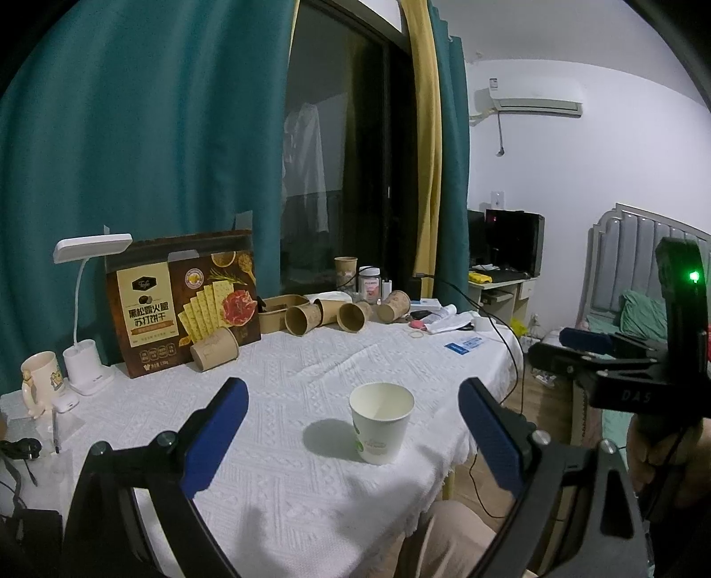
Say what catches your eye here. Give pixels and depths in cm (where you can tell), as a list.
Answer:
- lamp (83, 362)
- white tablecloth (311, 355): 55.9 cm
- cracker box (185, 302): 47.2 cm
- mug (39, 379)
- white paper cup (382, 423): 25.3 cm
- jar (370, 281): 85.7 cm

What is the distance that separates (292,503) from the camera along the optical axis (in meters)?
0.224

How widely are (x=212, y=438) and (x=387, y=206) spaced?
4.452 feet

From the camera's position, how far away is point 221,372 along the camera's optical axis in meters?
0.472

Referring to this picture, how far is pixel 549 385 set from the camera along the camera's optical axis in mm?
1555

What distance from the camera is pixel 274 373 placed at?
1.588ft

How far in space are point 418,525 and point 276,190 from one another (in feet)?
2.662

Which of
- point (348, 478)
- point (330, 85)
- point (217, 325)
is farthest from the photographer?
point (330, 85)

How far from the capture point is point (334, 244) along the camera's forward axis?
1.546 metres

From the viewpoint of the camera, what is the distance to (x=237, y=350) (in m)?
0.509

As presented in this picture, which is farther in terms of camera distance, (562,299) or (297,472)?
(562,299)

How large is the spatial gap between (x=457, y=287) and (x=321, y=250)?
78.4 cm

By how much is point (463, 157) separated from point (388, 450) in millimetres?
1415

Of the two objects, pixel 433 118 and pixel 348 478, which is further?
pixel 433 118

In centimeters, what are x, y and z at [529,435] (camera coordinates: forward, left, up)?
(6.9, -5.9, -4.4)

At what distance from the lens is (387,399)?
312 millimetres

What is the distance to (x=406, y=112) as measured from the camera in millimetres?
1141

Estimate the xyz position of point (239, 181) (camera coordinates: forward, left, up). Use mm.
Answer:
(591, 281, 302)
